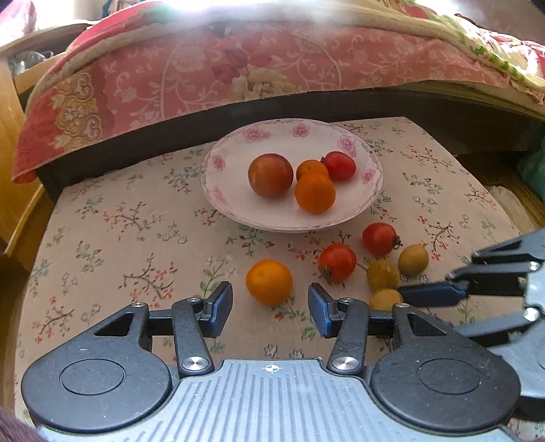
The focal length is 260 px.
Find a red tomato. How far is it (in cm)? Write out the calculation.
Pixel: (340, 165)
Endpoints: (333, 151), (348, 181)
Size in pixels = sqrt((348 - 333)**2 + (181 - 151)**2) = 34 px
Real size ~ 3.4 cm
Depth = focal length * real size / size in pixels = 260 * 3.4 / 34 = 26.0 cm
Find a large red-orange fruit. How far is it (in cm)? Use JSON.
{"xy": [270, 174], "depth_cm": 22.5}
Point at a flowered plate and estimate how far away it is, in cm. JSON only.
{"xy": [227, 177], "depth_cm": 26.0}
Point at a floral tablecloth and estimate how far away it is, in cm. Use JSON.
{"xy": [119, 220], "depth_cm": 24.6}
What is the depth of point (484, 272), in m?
0.111
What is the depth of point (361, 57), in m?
0.292
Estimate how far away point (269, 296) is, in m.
0.168
